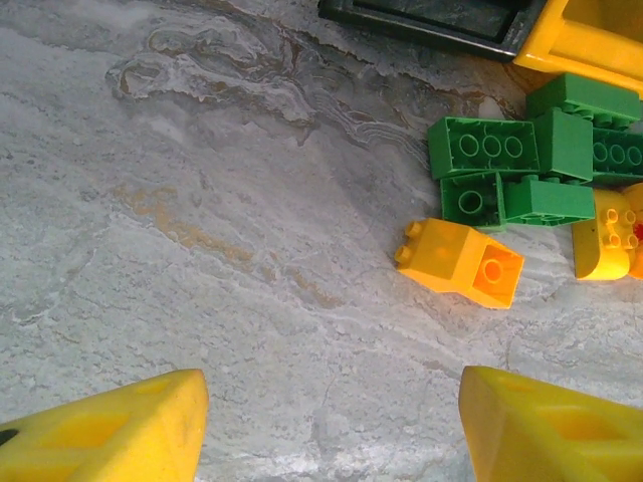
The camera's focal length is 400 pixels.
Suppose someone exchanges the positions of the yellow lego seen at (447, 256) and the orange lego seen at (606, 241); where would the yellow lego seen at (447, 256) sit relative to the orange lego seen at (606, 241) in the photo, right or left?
Right.

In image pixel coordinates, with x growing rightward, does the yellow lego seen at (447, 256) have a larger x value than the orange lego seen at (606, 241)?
No.

